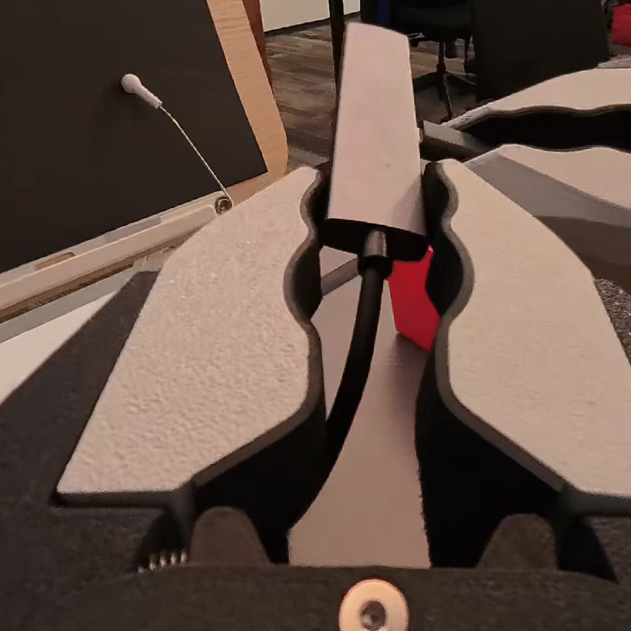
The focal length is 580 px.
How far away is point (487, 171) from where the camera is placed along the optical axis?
0.135 m

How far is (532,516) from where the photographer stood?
0.206ft

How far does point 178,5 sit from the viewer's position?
1.151 feet

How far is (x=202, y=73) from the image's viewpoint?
365 mm

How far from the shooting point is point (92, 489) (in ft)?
0.230

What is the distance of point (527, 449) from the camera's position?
6.9 centimetres

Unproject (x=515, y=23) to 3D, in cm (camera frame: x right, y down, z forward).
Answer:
(49.9, -73.1, 129.6)

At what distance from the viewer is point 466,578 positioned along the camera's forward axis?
0.056m

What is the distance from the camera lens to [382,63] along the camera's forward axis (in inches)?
6.21

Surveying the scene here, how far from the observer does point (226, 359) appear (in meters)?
0.083
